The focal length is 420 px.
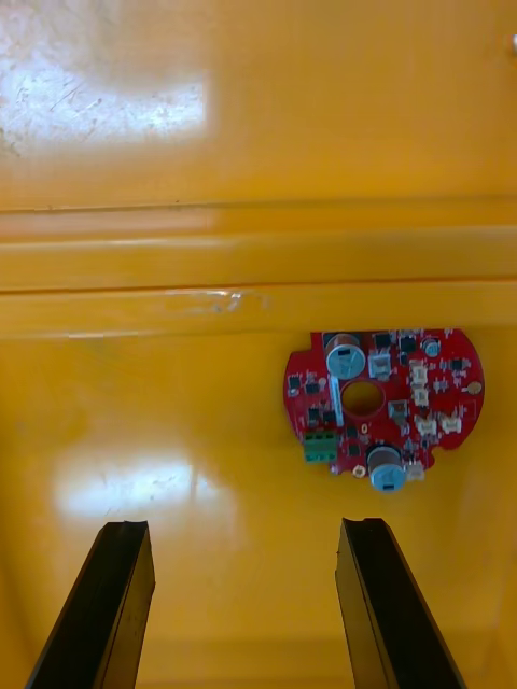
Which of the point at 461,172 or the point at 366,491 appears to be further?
the point at 366,491

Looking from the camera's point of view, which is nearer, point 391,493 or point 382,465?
point 382,465

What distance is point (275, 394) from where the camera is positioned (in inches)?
8.15

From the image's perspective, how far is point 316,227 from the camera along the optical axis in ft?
0.42

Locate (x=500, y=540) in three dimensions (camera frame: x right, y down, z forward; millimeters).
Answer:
(143, 118, 238)

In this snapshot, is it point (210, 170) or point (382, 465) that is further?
point (382, 465)

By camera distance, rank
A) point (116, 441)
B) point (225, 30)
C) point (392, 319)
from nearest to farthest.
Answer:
1. point (392, 319)
2. point (225, 30)
3. point (116, 441)

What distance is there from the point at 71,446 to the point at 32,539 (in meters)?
0.07

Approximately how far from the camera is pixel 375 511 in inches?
9.10

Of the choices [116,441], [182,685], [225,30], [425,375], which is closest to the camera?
[225,30]

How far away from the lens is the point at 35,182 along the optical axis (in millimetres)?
174

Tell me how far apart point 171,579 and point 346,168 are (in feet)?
0.79

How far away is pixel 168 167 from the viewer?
0.565 ft

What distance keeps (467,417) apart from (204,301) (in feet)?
0.47

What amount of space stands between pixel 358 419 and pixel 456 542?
108 mm

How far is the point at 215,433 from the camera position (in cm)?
21.4

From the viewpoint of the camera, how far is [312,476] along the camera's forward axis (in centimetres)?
22.3

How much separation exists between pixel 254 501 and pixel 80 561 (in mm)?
111

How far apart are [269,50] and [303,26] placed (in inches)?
0.57

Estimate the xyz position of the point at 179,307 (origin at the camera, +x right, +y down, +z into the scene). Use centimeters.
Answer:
(-2.1, -0.8, 12.7)

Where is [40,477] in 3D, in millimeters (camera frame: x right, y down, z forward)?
(-111, 76, 223)

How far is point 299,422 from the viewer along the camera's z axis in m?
0.21

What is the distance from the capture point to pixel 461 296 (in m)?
0.12
